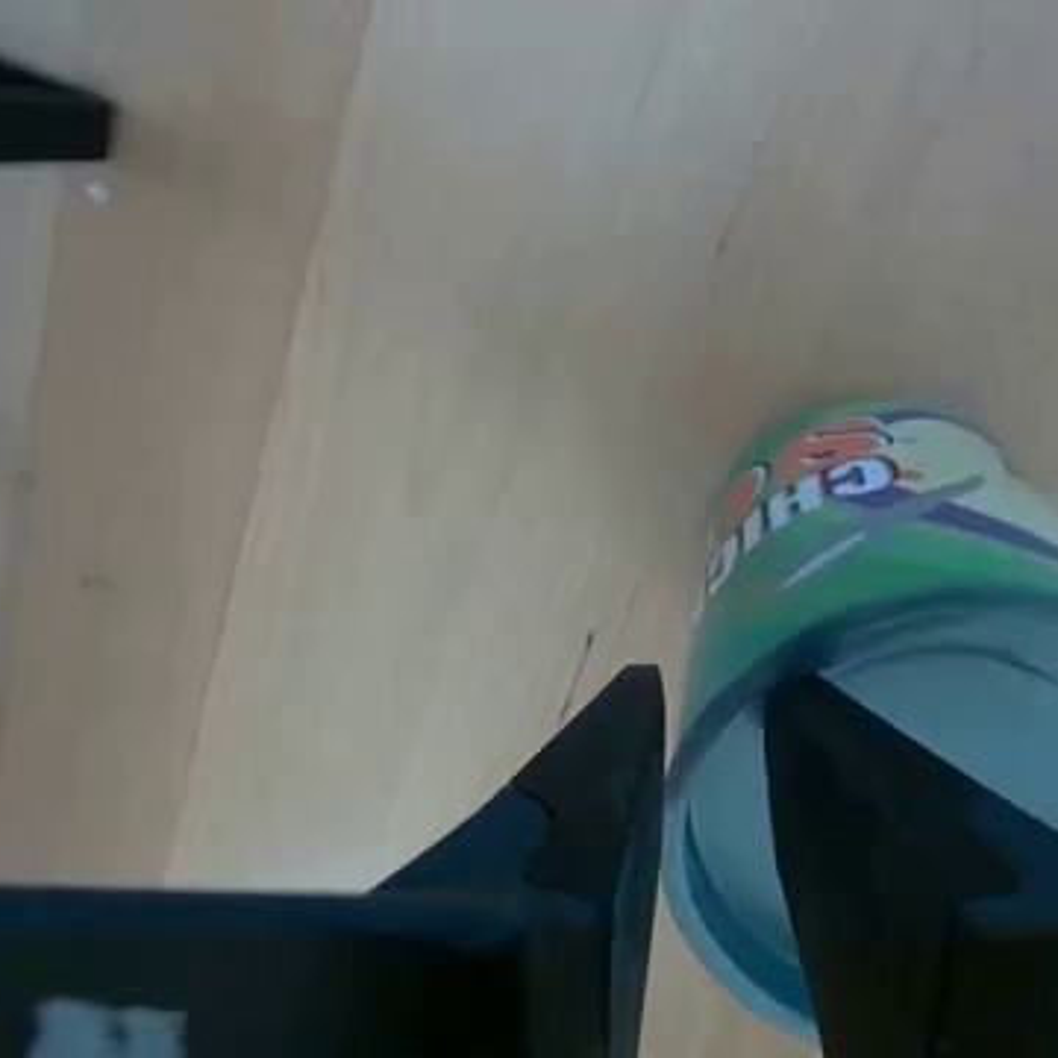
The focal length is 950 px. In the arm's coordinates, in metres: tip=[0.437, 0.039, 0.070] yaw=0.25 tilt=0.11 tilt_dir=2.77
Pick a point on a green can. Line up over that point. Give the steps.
Green can: at (938, 706)
Spot straight below the gripper: (707, 705)
Gap right in the picture ≈ 0.027 m
Gap up in the picture ≈ -0.002 m
Picture right, in the arm's axes = (cos(yaw), sin(yaw)) = (cos(0.25), sin(0.25)) = (0.969, 0.247)
Picture up, in the arm's axes = (-sin(yaw), cos(yaw)) = (-0.247, 0.969)
Move = gap right × picture right + gap up × picture up = 0.027 × (0.969, 0.247) + (-0.002) × (-0.247, 0.969) = (0.027, 0.005) m
Target = tip + move = (0.437, 0.039) + (0.027, 0.005) = (0.464, 0.044) m
Length of the move = √(0.027² + 0.005²) = 0.027 m
Already lined up (within 0.02 m)? 0.027 ≥ 0.02, so no
